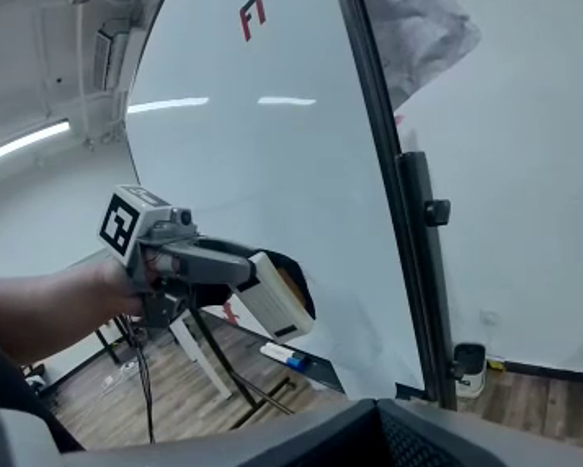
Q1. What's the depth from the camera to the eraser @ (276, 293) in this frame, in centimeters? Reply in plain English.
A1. The camera is separated from the eraser @ (276, 293) by 27.6 centimeters.

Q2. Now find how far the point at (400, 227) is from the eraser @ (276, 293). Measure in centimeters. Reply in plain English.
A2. The eraser @ (276, 293) and the point at (400, 227) are 15.1 centimeters apart.

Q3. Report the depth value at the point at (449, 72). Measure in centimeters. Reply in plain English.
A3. In camera coordinates, the point at (449, 72) has a depth of 82.4 centimeters.

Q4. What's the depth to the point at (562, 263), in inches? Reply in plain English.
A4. The z-distance from the camera to the point at (562, 263) is 24.4 inches.

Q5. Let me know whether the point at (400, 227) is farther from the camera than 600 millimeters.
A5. No.

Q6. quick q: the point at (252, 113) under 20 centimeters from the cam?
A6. No.

